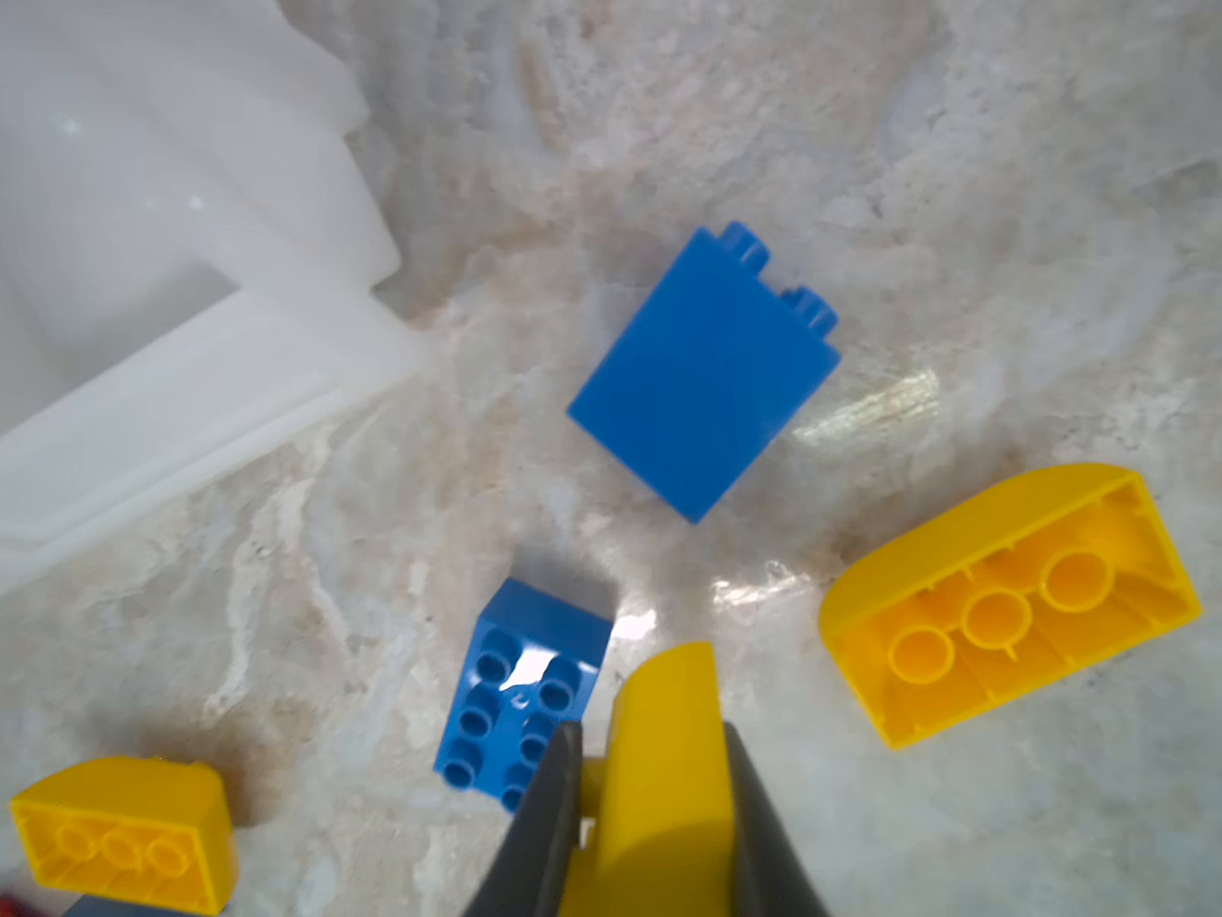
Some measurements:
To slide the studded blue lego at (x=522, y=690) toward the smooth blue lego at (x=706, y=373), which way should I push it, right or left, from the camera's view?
Right.
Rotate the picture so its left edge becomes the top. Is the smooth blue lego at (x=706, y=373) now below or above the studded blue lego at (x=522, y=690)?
Below.
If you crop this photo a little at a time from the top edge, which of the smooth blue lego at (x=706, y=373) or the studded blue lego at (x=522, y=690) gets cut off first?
The smooth blue lego.
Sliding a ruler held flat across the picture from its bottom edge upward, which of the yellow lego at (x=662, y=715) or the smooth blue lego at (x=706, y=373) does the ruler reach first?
The yellow lego.
